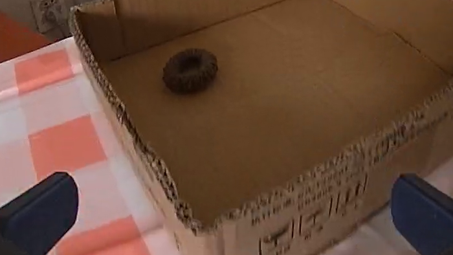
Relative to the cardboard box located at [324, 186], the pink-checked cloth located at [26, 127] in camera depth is farther.
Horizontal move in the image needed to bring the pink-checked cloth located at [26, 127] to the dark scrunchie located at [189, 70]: right.
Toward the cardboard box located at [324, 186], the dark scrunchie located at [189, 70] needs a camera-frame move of 7.8 centimeters to the right, 5.3 centimeters down and 15.5 centimeters back.
